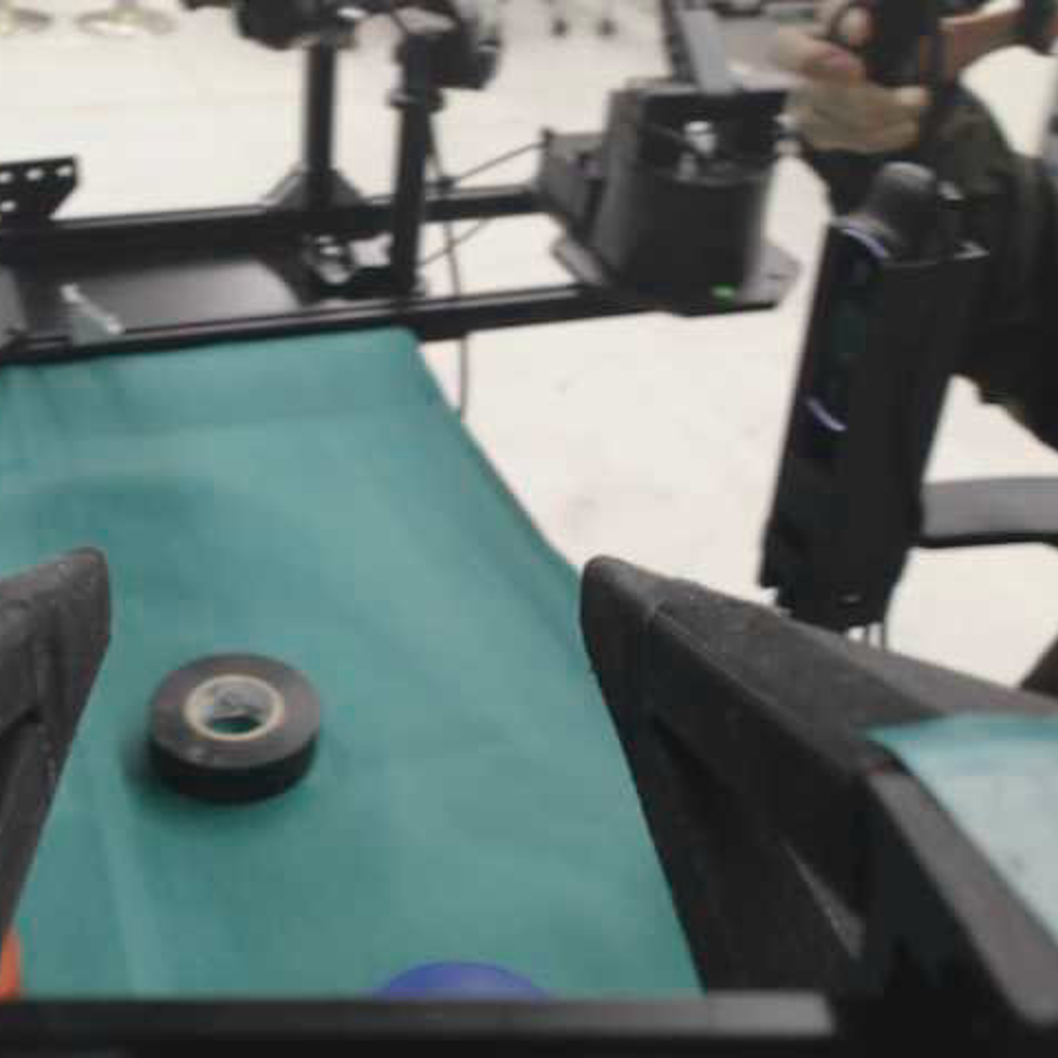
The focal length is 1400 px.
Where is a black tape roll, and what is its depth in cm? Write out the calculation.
Location: (234, 717)
Opposite edges: (150, 728), (318, 728)
Size in the image = 318 - 150 = 168 px
True size ≈ 6.4 cm
Depth = focal length × true size / size in the image = 1400 × 6.4 / 168 = 53.3 cm
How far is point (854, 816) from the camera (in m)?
0.10
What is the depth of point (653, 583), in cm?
14.5
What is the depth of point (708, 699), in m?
0.12
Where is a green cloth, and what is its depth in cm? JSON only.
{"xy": [289, 501], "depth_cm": 70.8}
